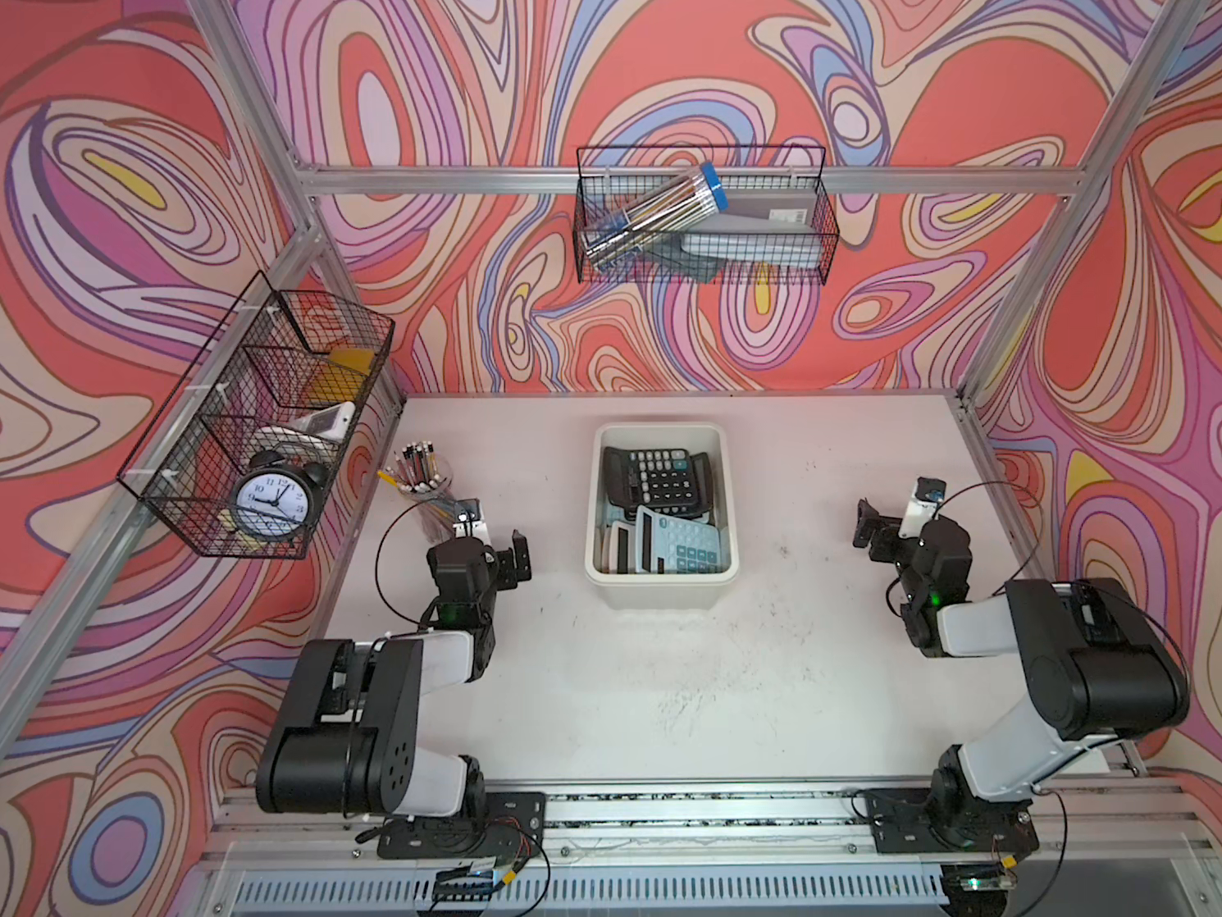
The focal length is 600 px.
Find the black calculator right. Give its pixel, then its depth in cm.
(674, 480), 97.1 cm
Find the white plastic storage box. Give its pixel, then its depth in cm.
(695, 590), 81.3 cm
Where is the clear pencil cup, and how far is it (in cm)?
(412, 467), 93.7 cm
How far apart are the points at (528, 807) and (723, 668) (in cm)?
31.5
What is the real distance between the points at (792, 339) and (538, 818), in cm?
89.9
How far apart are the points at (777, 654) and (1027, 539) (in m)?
0.529
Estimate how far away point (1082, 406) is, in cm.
94.5
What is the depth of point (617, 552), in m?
0.900
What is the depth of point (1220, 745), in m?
0.713
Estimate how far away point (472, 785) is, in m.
0.668
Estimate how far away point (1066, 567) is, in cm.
98.6
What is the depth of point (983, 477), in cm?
112.1
